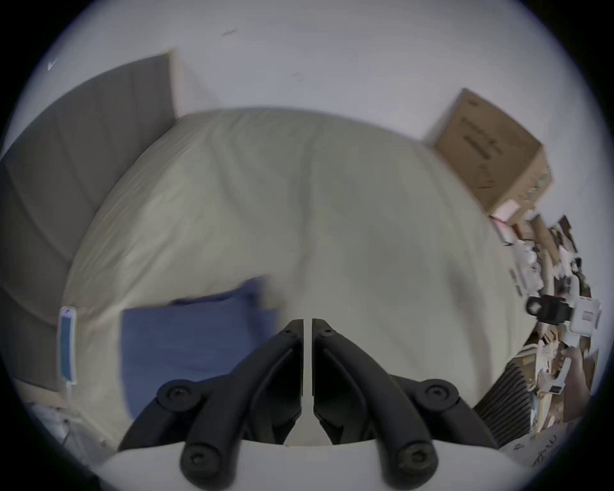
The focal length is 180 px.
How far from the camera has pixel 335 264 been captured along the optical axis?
0.976ft

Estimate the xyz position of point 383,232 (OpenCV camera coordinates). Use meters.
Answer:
(0.160, -0.030, 0.358)

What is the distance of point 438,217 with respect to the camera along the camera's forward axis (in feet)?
1.437

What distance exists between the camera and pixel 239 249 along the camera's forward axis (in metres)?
0.283

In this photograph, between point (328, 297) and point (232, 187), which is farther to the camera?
point (232, 187)

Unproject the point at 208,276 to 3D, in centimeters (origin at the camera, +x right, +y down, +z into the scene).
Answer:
(-15.1, 4.5, 25.1)

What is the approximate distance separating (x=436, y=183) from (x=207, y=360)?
838 millimetres

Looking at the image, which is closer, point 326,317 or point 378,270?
point 326,317

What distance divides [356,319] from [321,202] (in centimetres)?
23.9

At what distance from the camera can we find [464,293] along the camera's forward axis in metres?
0.312

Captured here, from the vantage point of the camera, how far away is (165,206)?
0.994 ft

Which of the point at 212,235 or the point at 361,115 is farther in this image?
the point at 361,115

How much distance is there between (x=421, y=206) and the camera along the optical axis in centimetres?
44.6

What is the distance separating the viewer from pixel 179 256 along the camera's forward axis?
0.840 ft

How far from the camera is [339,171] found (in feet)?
1.475

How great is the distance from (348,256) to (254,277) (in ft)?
0.527

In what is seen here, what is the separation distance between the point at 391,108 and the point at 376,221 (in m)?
0.819

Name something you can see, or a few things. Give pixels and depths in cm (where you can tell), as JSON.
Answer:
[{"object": "phone", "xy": [65, 341]}, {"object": "shirt", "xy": [185, 339], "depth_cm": 19.3}]
